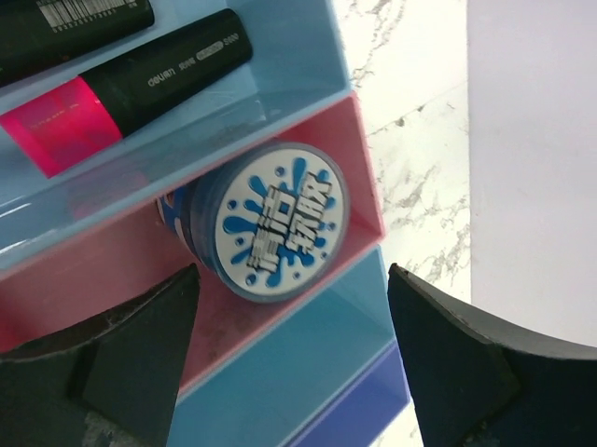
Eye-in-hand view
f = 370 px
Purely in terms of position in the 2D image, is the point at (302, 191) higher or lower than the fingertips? higher
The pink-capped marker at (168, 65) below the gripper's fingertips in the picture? no
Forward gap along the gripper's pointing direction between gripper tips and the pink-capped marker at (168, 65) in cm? roughly 6.7 cm
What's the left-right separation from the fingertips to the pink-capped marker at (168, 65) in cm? 5.1 cm left
